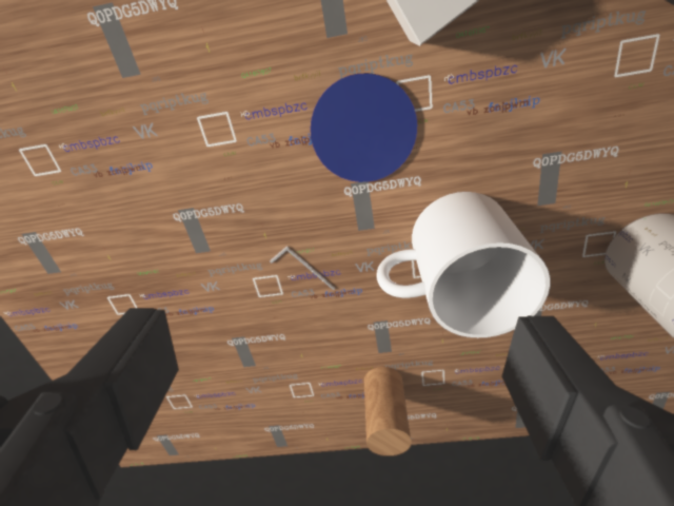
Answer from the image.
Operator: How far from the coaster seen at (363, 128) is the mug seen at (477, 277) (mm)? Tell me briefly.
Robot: About 177 millimetres, straight-line.
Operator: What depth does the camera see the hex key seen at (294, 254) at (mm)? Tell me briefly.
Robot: Estimated at 384 millimetres.
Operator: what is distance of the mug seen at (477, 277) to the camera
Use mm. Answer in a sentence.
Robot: Its depth is about 375 millimetres.
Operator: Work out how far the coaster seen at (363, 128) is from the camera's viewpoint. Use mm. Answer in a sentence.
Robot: That's 318 millimetres.
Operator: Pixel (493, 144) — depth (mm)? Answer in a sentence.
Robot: I'd estimate 326 millimetres.
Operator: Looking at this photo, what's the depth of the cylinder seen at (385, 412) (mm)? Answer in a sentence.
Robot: It's 413 millimetres away.
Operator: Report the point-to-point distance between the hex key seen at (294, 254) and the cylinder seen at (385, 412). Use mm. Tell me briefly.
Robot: Around 192 millimetres.
